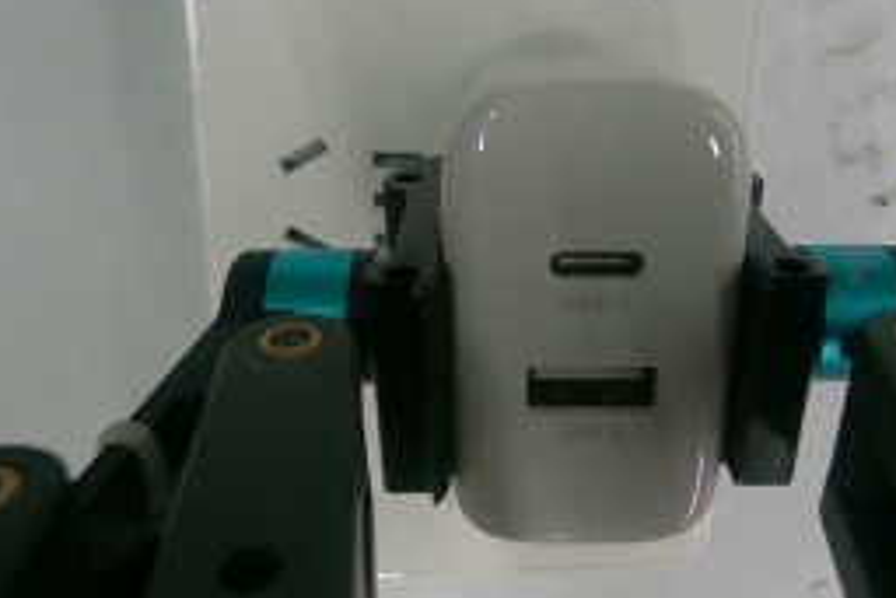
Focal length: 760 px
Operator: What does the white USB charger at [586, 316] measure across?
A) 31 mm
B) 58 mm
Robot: A
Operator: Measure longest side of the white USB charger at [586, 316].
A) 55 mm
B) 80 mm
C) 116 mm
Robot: A
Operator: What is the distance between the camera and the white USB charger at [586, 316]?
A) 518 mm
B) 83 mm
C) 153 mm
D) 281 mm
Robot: B
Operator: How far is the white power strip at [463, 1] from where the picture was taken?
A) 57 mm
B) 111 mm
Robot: B
